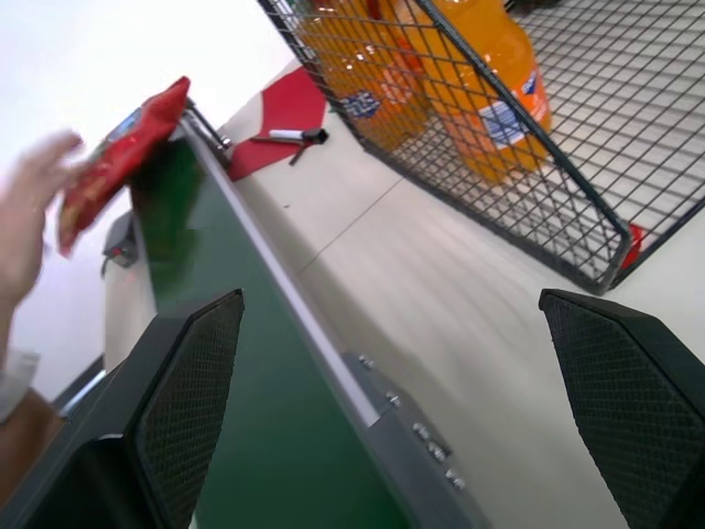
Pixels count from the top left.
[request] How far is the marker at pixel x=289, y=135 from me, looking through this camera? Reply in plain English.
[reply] The distance from the camera to the marker at pixel x=289, y=135 is 0.466 metres.
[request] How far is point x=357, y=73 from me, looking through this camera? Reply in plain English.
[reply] The distance from the camera to point x=357, y=73 is 0.288 metres.
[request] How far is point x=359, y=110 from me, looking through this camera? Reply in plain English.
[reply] The distance from the camera to point x=359, y=110 is 0.325 metres.
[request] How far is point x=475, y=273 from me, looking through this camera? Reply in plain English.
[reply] The distance from the camera to point x=475, y=273 is 0.255 metres.
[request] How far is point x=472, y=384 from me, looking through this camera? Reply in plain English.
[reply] The distance from the camera to point x=472, y=384 is 0.220 metres.
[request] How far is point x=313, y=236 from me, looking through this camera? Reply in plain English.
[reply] The distance from the camera to point x=313, y=236 is 0.363 metres.
